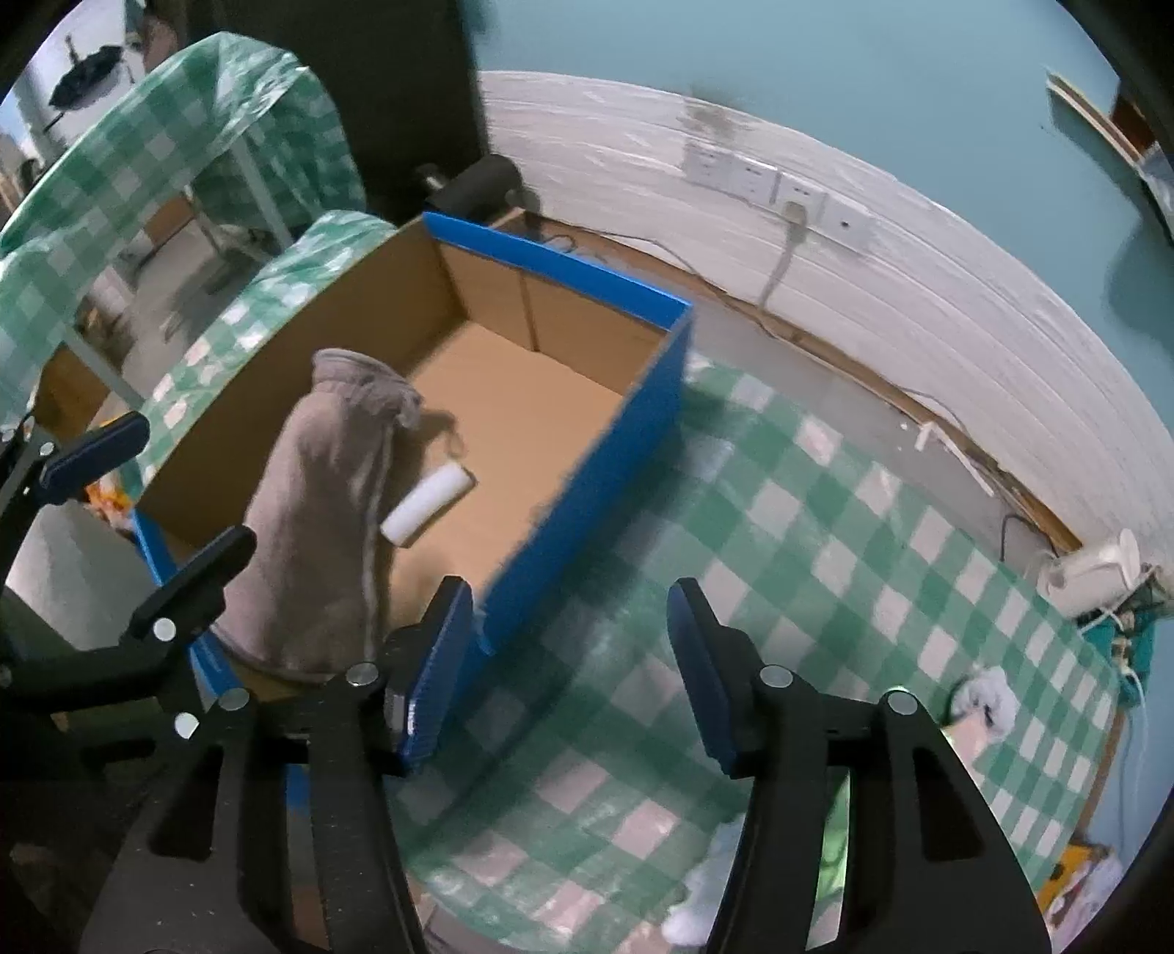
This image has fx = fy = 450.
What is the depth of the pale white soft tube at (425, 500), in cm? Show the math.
Actual size ≈ 7.0 cm
Edges: (384, 536), (464, 468)
Size in pixels = √((464 − 384)² + (536 − 468)²) = 105 px
Distance from the camera = focal length × actual size / size in pixels = 450 × 7.0 / 105 = 30.0 cm
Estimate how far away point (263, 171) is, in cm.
40.6
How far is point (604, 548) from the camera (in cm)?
27.2
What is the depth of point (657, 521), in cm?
26.9
